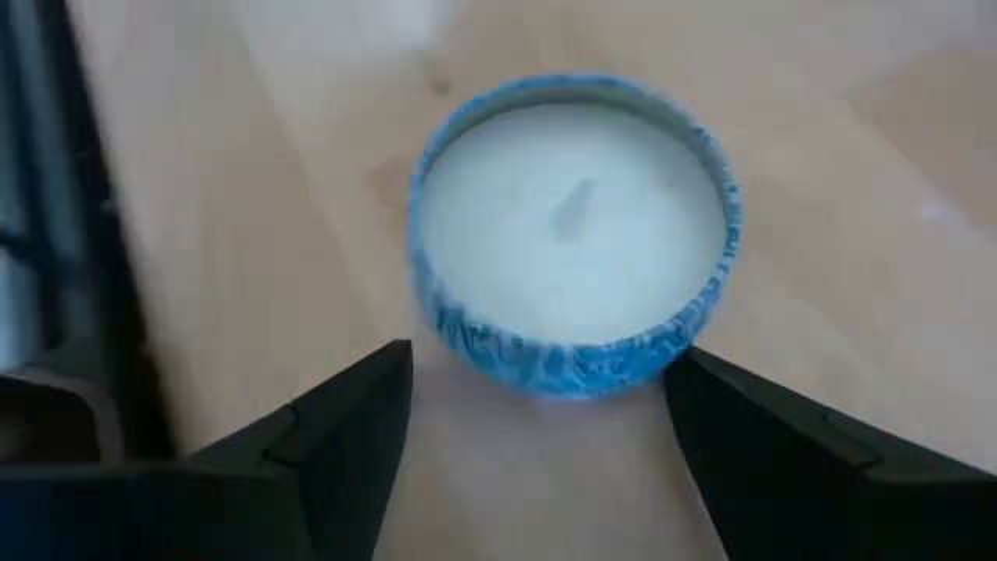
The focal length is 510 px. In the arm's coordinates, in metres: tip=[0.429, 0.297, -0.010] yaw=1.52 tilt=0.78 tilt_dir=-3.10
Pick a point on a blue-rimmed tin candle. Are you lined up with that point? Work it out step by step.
Blue-rimmed tin candle: pixel (575, 232)
Going straight down, the gripper lands at: (545, 365)
Gap right in the image: about 0.006 m
Gap up in the image: about 0.019 m
Image right, in the arm's axes = (cos(yaw), sin(yaw)) = (cos(1.52), sin(1.52)) = (0.051, 0.999)
Image up, in the arm's axes = (-sin(yaw), cos(yaw)) = (-0.999, 0.051)
Move = gap right * image right + gap up * image up = 0.006 * (0.051, 0.999) + 0.019 * (-0.999, 0.051) = (-0.019, 0.007) m
Goal = tip + move = (0.429, 0.297) + (-0.019, 0.007) = (0.410, 0.304) m
Length of the move = sqrt((-0.019)^2 + 0.007^2) = 0.02025 m
Lined up (within 0.02 m)? 0.02025 >= 0.02, so no
